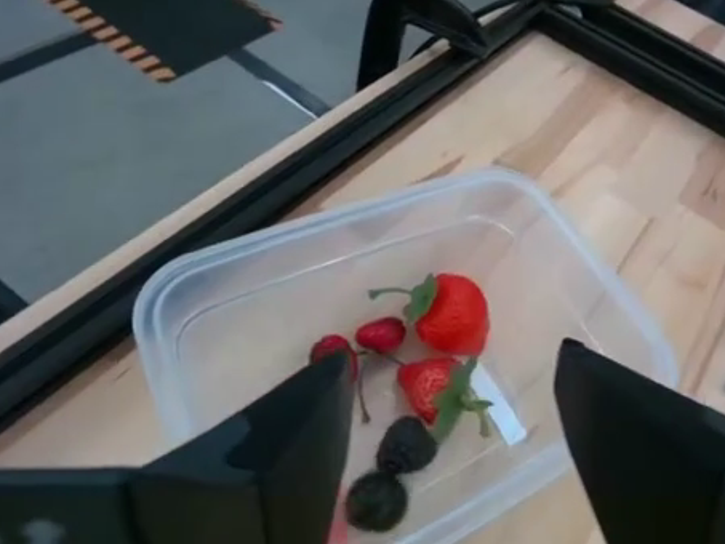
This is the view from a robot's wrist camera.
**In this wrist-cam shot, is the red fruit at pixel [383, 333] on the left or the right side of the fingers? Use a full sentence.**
Relative to the gripper, the red fruit at pixel [383, 333] is on the left.

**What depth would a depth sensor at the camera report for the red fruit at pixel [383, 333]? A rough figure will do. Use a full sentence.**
The range from the camera to the red fruit at pixel [383, 333] is 259 mm.

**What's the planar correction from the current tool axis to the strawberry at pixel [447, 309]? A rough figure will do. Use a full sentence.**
Aligning the claw with the strawberry at pixel [447, 309] in the tool frame takes 11 mm to the right and 48 mm down.

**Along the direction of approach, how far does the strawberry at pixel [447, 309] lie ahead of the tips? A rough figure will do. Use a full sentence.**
The approach-axis offset between the TCP and the strawberry at pixel [447, 309] is 141 mm.

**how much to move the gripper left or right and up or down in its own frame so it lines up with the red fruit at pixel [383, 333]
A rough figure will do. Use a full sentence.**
The sideways and vertical offset from the gripper's axis to the red fruit at pixel [383, 333] is 21 mm to the left and 59 mm down.

